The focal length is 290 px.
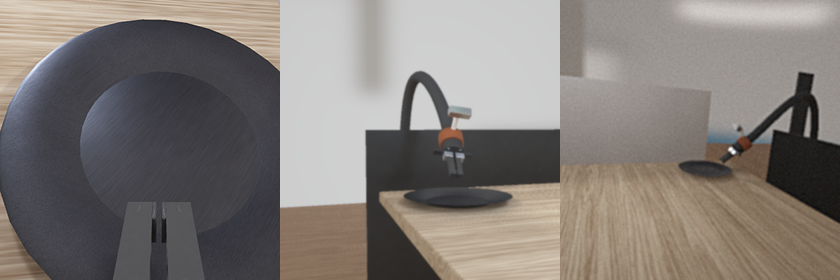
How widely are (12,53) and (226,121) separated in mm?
202

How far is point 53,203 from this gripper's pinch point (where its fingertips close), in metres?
0.080

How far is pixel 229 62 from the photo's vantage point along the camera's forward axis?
27.3 cm

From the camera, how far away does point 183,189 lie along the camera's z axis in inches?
8.61

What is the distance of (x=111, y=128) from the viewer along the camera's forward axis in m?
0.238

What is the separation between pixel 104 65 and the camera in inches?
10.25

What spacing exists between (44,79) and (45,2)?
11.4 centimetres

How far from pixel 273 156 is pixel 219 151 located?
0.152 ft

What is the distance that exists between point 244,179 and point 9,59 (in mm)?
230

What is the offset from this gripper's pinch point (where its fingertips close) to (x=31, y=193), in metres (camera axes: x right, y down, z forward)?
(-0.083, -0.004, 0.040)

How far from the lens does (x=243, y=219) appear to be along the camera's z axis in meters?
0.210

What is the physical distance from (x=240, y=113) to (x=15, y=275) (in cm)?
21.4

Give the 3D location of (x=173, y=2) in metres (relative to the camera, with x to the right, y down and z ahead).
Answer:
(0.037, -0.155, 0.324)

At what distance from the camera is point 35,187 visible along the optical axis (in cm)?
20.1

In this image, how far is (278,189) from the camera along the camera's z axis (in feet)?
0.721

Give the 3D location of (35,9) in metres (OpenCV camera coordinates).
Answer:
(-0.105, -0.132, 0.298)

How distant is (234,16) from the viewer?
0.324 metres

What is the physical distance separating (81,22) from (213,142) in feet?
0.589

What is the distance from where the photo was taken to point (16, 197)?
19.5 cm

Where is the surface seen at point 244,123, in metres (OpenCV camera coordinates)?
(0.093, -0.015, 0.252)
